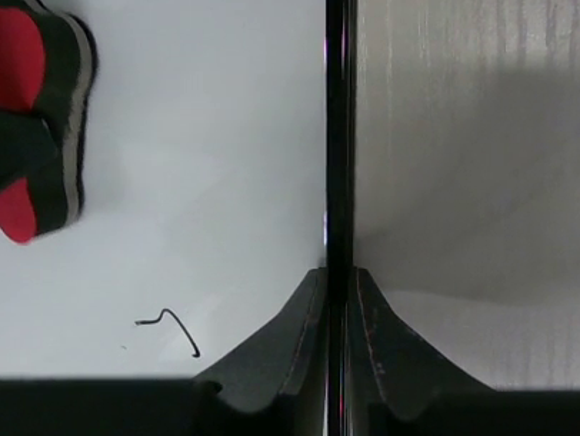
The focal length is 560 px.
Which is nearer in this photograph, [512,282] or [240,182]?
[512,282]

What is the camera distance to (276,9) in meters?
0.135

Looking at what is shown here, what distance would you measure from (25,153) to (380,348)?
0.116 m

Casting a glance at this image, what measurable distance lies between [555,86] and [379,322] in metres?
0.060

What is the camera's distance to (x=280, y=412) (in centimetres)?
6.3

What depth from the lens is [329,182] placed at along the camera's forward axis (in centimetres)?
14.0

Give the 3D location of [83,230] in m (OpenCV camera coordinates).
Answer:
(-0.070, 0.004, 0.197)

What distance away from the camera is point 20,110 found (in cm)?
15.9

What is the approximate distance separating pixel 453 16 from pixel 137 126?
0.097 meters

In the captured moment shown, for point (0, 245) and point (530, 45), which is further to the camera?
point (0, 245)

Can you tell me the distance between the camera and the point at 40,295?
223mm

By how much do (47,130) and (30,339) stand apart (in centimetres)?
11.1

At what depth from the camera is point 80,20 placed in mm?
170

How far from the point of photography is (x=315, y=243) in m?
0.149

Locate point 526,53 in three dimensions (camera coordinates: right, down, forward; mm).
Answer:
(49, -34, 111)

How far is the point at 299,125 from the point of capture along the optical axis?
14.1cm

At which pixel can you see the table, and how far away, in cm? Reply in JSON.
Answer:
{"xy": [569, 83], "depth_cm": 10.8}

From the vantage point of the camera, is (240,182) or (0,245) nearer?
(240,182)
